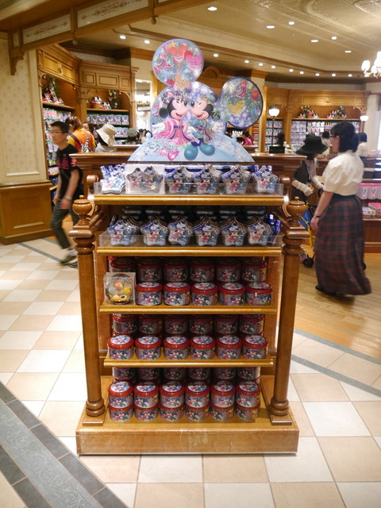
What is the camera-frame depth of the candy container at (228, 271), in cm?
209.7
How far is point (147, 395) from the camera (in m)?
2.054
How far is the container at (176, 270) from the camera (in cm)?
207.8
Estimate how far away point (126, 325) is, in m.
2.114
